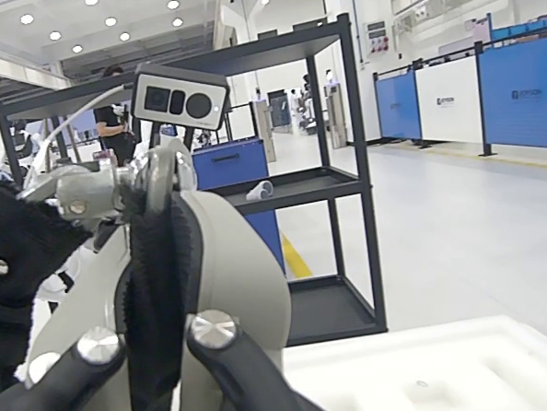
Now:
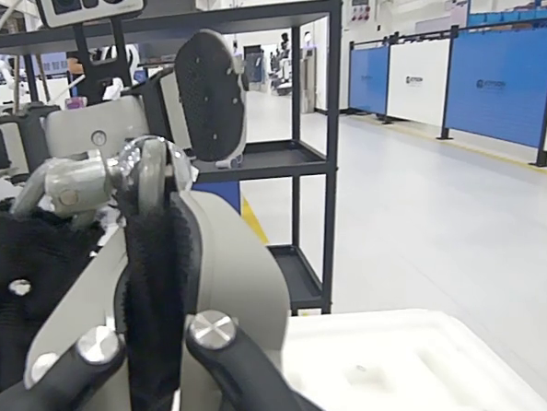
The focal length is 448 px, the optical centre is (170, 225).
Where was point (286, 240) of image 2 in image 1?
[331, 270]
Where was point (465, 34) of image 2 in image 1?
[490, 49]
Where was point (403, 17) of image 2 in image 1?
[424, 43]
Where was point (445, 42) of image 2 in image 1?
[471, 60]
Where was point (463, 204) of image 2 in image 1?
[518, 218]
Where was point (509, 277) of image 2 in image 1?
out of view
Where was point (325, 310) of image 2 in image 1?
[380, 333]
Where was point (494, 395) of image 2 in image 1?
out of view
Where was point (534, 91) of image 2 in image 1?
out of view
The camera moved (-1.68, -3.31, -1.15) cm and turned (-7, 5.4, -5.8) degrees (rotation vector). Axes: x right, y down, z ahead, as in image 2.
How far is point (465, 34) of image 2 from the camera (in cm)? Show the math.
Match in image 1: (490, 49)
Lens distortion: too large to triangulate
Depth by eye: about 380.3 cm
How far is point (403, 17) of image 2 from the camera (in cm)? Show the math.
Match in image 1: (424, 43)
Lens distortion: too large to triangulate
Depth by eye: about 556.2 cm
